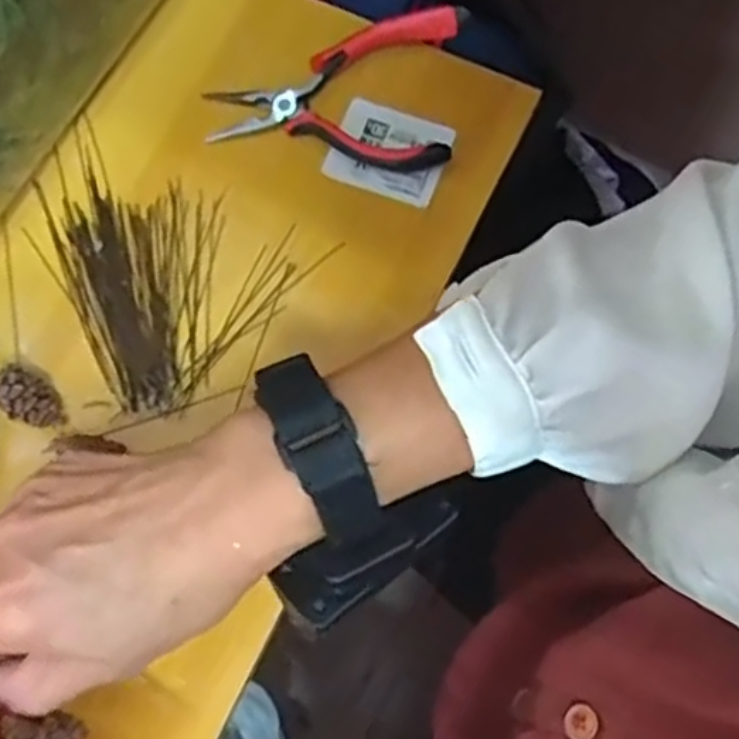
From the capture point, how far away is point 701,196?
0.292 m

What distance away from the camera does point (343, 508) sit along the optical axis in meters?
0.298

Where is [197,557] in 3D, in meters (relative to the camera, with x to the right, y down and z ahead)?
(-0.055, 0.060, 0.277)

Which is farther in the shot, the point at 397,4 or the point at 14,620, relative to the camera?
the point at 397,4

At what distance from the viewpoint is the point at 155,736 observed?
0.376m

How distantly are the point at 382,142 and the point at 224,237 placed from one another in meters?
0.100

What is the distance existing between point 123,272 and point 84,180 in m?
0.057

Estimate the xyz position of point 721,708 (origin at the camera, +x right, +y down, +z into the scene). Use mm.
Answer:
(102, 98, 249)

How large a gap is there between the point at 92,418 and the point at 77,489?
5.21 inches

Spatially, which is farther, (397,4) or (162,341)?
(397,4)

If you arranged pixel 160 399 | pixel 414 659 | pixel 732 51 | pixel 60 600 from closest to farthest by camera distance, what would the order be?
pixel 60 600 → pixel 160 399 → pixel 414 659 → pixel 732 51

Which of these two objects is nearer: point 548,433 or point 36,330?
point 548,433

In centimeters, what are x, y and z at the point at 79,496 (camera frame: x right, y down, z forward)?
(-9.7, 4.2, 28.8)

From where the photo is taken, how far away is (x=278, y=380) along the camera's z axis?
12.05 inches

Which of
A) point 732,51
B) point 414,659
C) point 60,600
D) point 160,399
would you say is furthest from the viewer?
point 732,51

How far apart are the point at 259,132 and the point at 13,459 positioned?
0.206 meters

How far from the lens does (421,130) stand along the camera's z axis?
46.1cm

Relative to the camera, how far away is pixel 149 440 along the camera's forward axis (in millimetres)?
414

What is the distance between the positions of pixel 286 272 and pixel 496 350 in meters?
0.182

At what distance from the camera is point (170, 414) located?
0.419 meters

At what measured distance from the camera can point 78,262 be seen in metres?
0.443

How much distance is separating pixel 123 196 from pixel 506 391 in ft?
0.860

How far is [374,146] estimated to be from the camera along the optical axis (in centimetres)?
45.3
